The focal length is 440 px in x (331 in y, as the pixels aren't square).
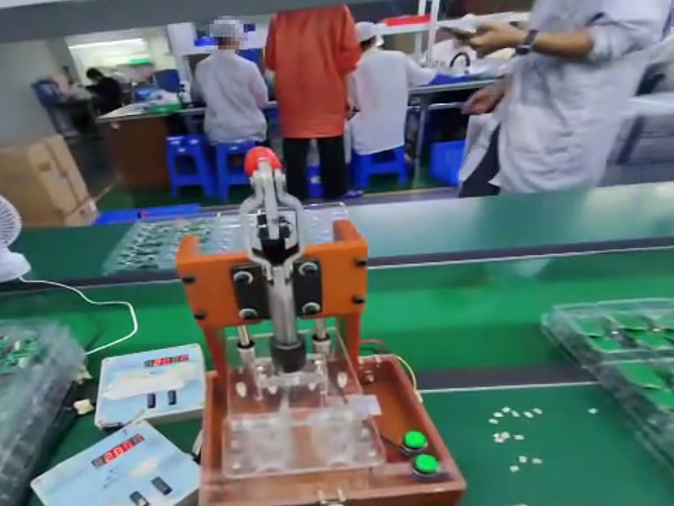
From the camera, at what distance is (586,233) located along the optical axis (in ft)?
5.07

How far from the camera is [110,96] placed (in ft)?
24.20

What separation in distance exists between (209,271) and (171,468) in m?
0.25

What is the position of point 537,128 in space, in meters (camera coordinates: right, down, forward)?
(0.572, -0.469, 1.544)

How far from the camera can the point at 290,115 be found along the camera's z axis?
9.459 feet

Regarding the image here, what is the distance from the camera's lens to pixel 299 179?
140.47 inches

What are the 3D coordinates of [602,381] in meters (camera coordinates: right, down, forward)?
(0.264, 0.175, 0.475)

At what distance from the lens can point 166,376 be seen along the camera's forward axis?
450 mm

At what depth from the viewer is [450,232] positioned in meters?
2.08

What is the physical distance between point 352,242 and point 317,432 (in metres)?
0.20

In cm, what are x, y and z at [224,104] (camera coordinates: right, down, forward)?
(-82.5, -137.9, 335.6)

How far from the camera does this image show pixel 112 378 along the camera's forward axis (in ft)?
1.44

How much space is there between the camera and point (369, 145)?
11.417 feet

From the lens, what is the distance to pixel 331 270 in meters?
0.29
